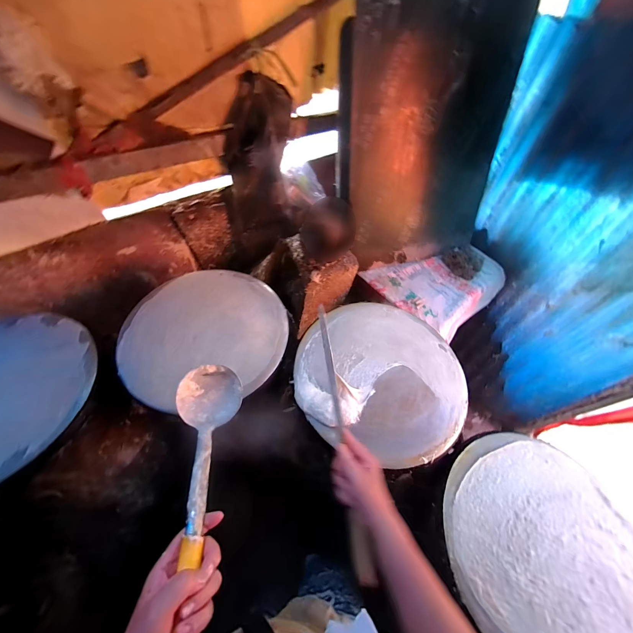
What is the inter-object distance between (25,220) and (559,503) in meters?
1.37

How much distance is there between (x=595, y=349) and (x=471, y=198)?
626 mm

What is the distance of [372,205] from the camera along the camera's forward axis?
86.1 centimetres

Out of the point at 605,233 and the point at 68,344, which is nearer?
the point at 68,344

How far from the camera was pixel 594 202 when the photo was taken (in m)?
0.76

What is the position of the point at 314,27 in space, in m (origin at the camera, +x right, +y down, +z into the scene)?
(-0.005, -0.711, 0.666)

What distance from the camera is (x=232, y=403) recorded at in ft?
1.52

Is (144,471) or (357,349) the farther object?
(144,471)

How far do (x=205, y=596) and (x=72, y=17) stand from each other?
83.6cm

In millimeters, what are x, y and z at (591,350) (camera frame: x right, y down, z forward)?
(890, 109, 903)

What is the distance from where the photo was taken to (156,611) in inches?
10.44

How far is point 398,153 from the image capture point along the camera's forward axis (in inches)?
32.64

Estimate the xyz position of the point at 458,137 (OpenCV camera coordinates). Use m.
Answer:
(0.424, -0.535, 0.820)

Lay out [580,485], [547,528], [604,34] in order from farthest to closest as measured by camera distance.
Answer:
1. [604,34]
2. [580,485]
3. [547,528]

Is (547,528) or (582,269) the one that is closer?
(547,528)

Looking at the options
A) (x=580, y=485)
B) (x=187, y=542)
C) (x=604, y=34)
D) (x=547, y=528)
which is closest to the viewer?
(x=187, y=542)

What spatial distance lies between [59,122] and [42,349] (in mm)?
467

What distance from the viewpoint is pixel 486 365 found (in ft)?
4.21

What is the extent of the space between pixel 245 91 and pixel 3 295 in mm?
826

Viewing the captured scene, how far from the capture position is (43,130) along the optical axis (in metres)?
0.55

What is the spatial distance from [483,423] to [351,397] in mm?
1216

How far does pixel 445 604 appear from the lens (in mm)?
346

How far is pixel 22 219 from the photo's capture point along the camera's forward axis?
27.50 inches
